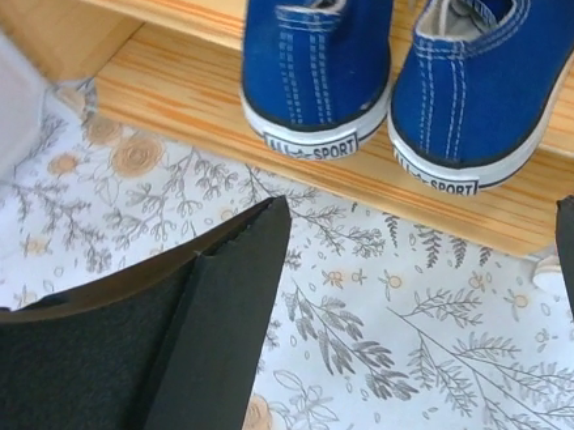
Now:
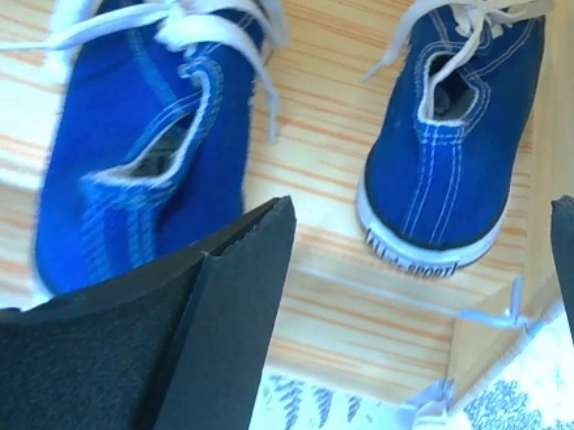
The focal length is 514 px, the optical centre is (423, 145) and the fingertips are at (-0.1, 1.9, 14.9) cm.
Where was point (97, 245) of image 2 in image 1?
[289, 62]
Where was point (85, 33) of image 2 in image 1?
out of view
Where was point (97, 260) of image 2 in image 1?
[290, 74]
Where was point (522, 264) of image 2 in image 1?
out of view
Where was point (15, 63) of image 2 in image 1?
out of view
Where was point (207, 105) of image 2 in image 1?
out of view
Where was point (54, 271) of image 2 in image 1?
[257, 91]
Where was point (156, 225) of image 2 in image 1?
[327, 49]
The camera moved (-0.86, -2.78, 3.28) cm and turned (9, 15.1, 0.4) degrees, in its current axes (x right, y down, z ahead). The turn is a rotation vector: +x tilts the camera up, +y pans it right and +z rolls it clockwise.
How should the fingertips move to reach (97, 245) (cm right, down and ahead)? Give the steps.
In image 1: (289, 62)
Lens distortion: small
Without the rotation = (289, 62) rotated by (-9, -15.1, -0.4) degrees = (132, 141)
Shift in y = 141 - 245 = -104 px
Pixels from centre = 141 - 145 = -4 px
Depth = (focal length * move down - pixels from centre * move ahead) / shift = (514 * (-2.78) - (-4) * 3.28) / (-104) = (-1428.92 - (-13.12)) / (-104) = -1415.8 / (-104) = 13.6 cm
Right of the camera = (x - centre x) * depth / focal length = (97 - 423) * 13.6 / 514 = -8.6 cm
Down from the camera = (y - centre y) * depth / focal length = (245 - 145) * 13.6 / 514 = 2.6 cm
Offset = (right, down, depth) - fingertips = (-8.6, 2.6, 13.6) - (-0.1, 1.9, 14.9) = (-8.5, 0.7, -1.3) cm
Between the fingers? no
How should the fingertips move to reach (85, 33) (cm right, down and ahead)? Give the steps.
In image 1: out of view, so can't triangulate
Estimated depth ~ 20.4 cm
Right of the camera ~ -13.6 cm
Down from the camera ~ -4.5 cm
Offset = (right, down, depth) - fingertips = (-13.6, -4.5, 20.4) - (-0.1, 1.9, 14.9) = (-13.5, -6.4, 5.5) cm
Between the fingers? no
